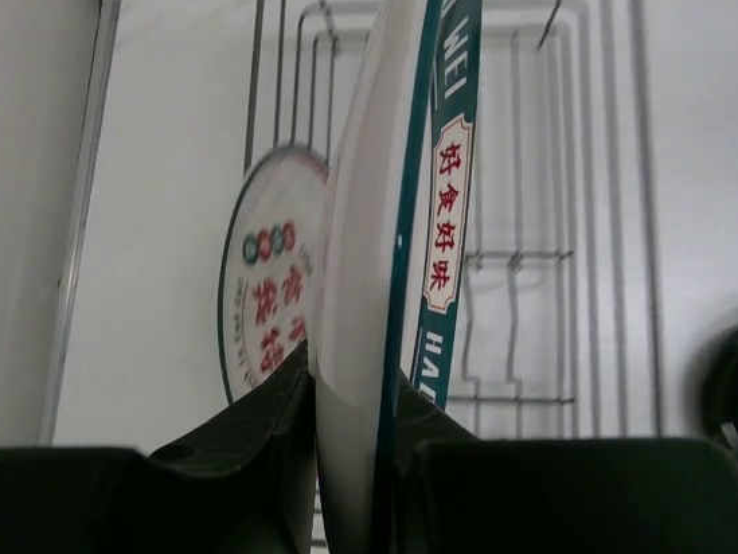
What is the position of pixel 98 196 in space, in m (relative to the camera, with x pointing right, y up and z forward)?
(-0.241, 0.071, 0.467)

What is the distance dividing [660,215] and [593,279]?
7.5 centimetres

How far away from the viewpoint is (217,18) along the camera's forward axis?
489mm

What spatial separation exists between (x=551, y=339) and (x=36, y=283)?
449mm

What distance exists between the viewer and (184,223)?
1.492 ft

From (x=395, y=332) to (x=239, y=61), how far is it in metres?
0.462

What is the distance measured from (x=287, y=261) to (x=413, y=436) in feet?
0.820

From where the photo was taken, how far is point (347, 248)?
3.28 inches

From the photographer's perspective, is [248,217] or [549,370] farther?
[549,370]

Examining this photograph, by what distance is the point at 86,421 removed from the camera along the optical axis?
43.0 centimetres

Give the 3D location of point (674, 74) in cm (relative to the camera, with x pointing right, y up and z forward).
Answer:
(25.3, 16.8, 44.1)

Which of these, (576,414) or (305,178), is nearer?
(305,178)

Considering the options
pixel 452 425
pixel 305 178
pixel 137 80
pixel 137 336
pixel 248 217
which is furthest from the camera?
pixel 137 80

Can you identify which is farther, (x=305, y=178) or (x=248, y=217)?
(x=305, y=178)

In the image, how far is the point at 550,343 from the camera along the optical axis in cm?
41.0

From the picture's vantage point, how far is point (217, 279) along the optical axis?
1.455ft

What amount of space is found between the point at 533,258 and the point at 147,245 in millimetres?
326

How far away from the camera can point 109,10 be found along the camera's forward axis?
0.517 metres

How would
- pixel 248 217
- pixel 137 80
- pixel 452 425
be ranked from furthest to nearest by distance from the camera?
pixel 137 80
pixel 248 217
pixel 452 425

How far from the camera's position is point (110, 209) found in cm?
46.4

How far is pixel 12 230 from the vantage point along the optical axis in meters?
0.441

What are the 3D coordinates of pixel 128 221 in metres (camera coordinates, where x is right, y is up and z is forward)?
(-0.212, 0.049, 0.460)

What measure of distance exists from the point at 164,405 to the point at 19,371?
14.3 cm
